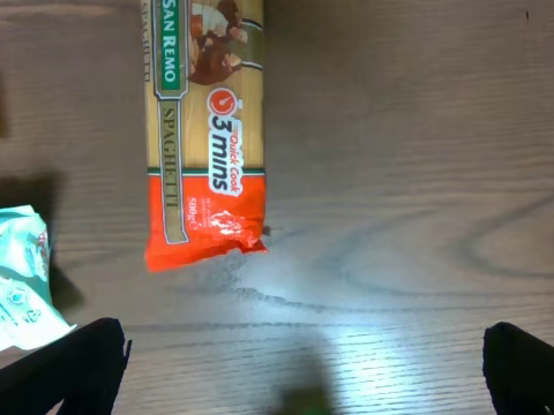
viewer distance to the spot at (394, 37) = 11 inches.
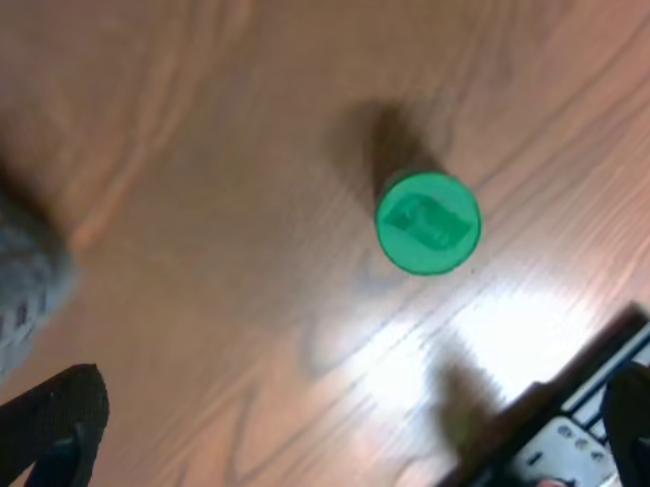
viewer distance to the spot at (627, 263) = 13 inches.
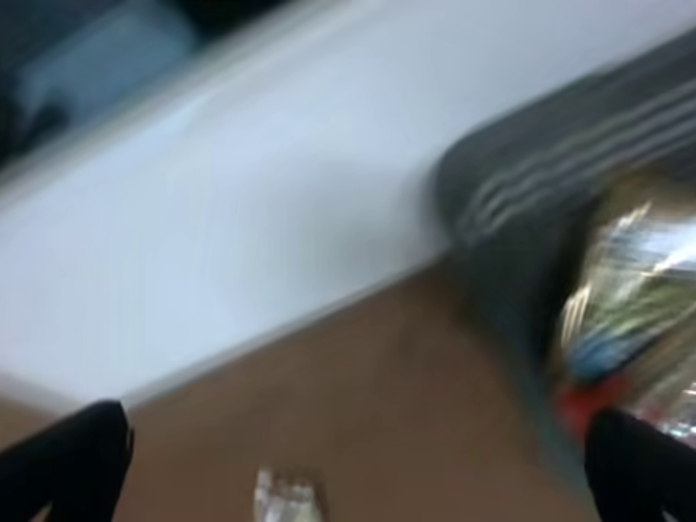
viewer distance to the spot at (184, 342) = 25 inches.
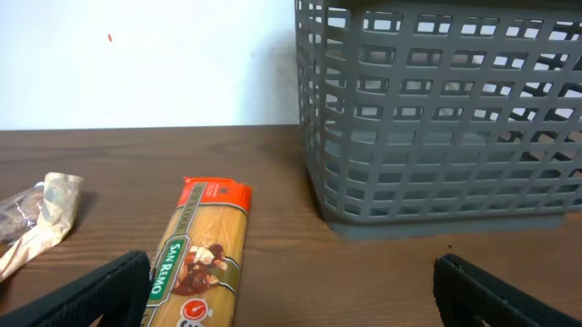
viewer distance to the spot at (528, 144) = 11 inches.
